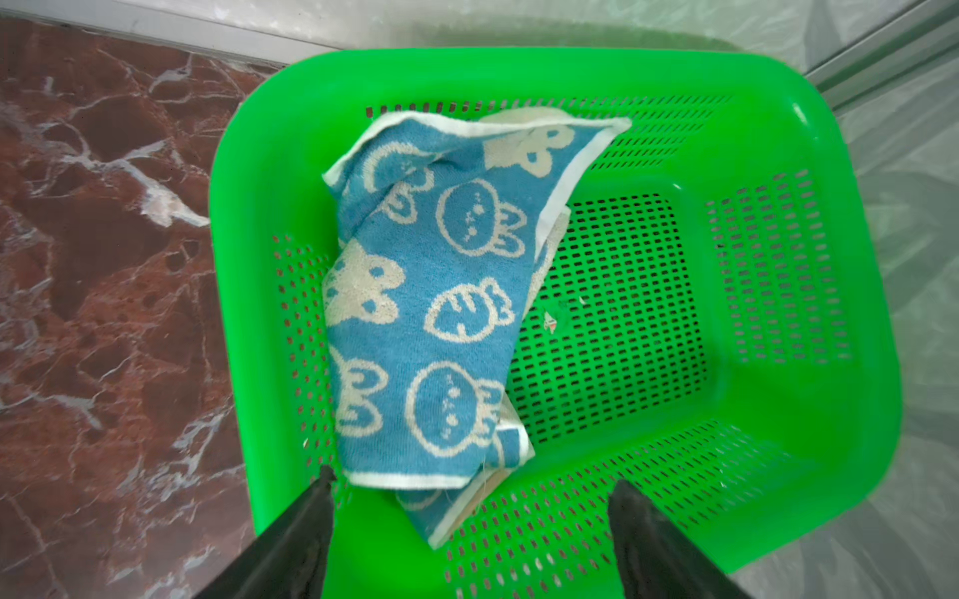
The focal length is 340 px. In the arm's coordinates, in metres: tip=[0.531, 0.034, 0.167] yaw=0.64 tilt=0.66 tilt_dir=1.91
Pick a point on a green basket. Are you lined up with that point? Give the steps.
Green basket: at (779, 129)
Going straight down, the gripper lands at: (425, 429)
Error right in the picture ~ 0.239 m
Error up in the picture ~ 0.184 m
Picture right, in the arm's axes = (cos(yaw), sin(yaw)) = (cos(0.64), sin(0.64)) = (0.802, 0.597)
Picture up, in the arm's axes = (-sin(yaw), cos(yaw)) = (-0.597, 0.802)
Move = error right * picture right + error up * picture up = 0.239 * (0.802, 0.597) + 0.184 * (-0.597, 0.802) = (0.082, 0.290) m
New position = tip + move = (0.531, 0.034) + (0.082, 0.290) = (0.613, 0.324) m
Distance to move = sqrt(0.082**2 + 0.290**2) = 0.301 m
Lined up (within 0.02 m)? 0.301 >= 0.02, so no
